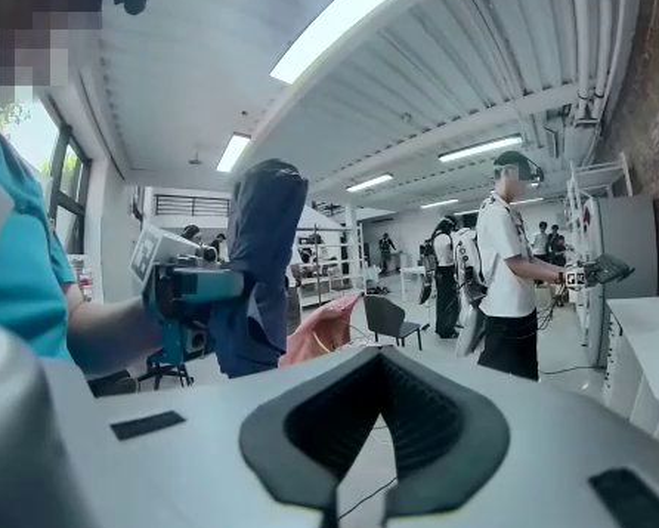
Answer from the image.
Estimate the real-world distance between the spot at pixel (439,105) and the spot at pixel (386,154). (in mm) ~1332mm
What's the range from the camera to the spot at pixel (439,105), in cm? ~203.8cm
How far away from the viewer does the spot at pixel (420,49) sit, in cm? ~129.2cm
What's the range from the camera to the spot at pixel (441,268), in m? ~2.512m
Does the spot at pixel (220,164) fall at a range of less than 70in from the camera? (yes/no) No
